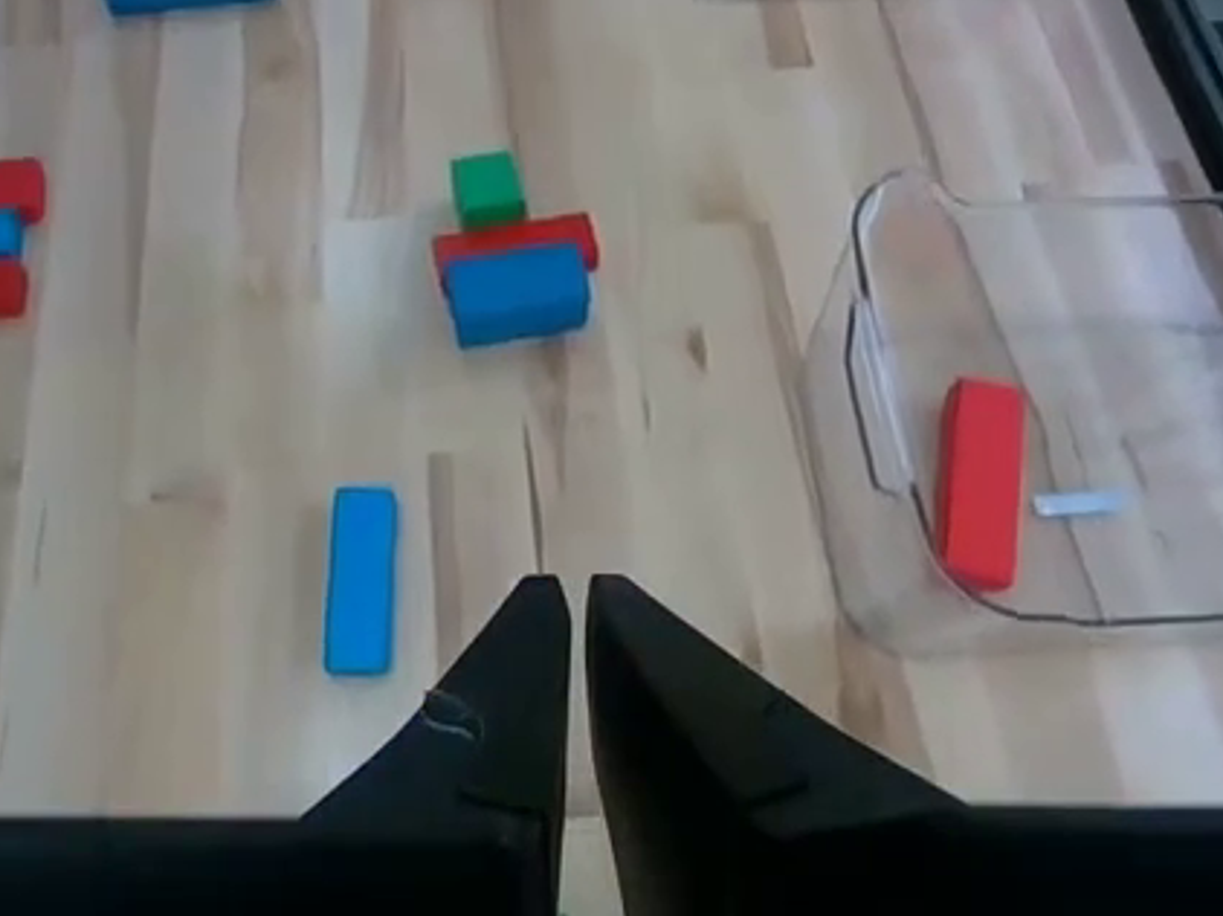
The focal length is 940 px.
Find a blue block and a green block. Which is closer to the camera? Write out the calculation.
Blue block: at (363, 566), depth ≈ 37.8 cm
Green block: at (485, 175), depth ≈ 43.6 cm
Comparison: 37.8 < 43.6
Answer: blue block
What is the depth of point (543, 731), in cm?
7.0
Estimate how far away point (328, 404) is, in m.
0.423
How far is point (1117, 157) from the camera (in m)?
0.477
